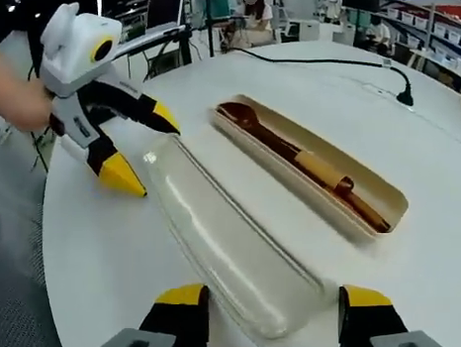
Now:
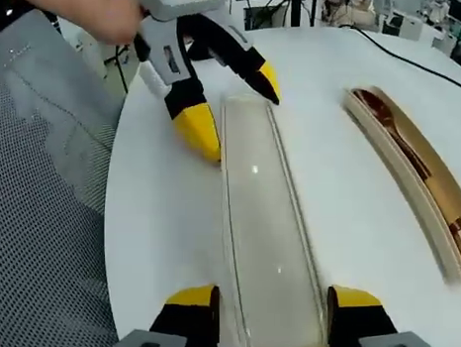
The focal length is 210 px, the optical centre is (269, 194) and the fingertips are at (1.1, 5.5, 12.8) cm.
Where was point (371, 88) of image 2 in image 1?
[236, 98]
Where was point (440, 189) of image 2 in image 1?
[318, 159]
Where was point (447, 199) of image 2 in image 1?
[330, 165]
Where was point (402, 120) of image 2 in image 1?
[265, 114]
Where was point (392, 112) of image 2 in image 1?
[255, 111]
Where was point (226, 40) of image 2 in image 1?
[120, 95]
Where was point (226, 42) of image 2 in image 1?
[120, 97]
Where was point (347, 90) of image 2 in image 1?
[212, 109]
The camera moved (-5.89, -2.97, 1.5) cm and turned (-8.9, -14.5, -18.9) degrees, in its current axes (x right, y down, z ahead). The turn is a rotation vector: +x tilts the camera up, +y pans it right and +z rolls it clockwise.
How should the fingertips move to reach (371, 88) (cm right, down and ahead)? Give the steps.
In image 1: (236, 98)
Lens distortion: too large to triangulate
Estimated depth ≈ 21.4 cm
Right of the camera ≈ 12.6 cm
Down from the camera ≈ -13.0 cm
Offset = (right, down, depth) − fingertips = (12.6, -13.0, 21.4) − (1.1, 5.5, 12.8) = (11.5, -18.5, 8.6) cm
Between the fingers? no
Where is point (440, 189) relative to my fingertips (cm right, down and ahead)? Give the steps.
In image 1: (318, 159)
Lens distortion: too large to triangulate
Estimated depth ≈ 14.1 cm
Right of the camera ≈ 15.3 cm
Down from the camera ≈ -0.4 cm
Offset = (right, down, depth) − fingertips = (15.3, -0.4, 14.1) − (1.1, 5.5, 12.8) = (14.2, -5.9, 1.3) cm
Between the fingers? no
